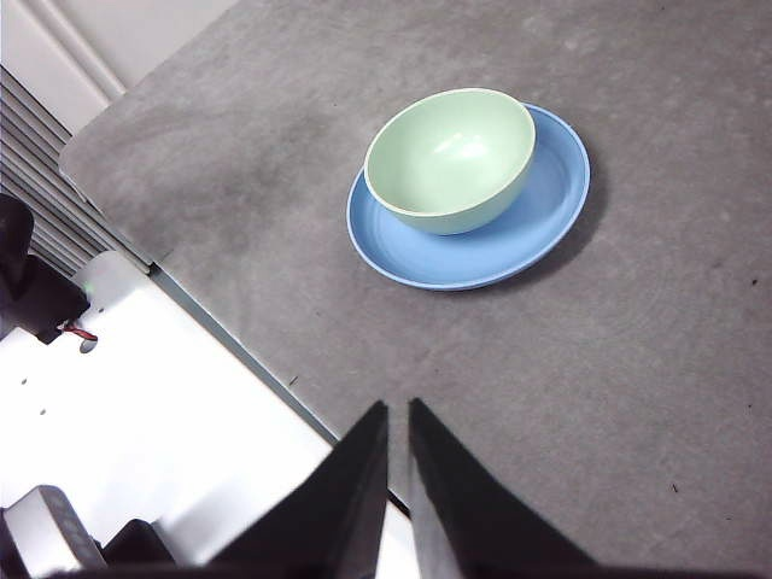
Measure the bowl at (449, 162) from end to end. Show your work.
Actual span: about 13.4 cm
Edges: (399, 219), (508, 96)
Span in pixels = sqrt((508 - 399)^2 + (219 - 96)^2) = 164 px
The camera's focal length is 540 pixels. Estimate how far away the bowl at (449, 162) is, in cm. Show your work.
Depth = focal length * actual span / span in pixels = 540 * 13.4 / 164 = 44.1 cm
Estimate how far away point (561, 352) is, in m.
0.368
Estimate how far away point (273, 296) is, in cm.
47.7
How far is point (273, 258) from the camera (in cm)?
50.1
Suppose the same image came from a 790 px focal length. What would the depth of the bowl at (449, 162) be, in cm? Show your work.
Depth = focal length * actual span / span in pixels = 790 * 13.4 / 164 = 64.5 cm
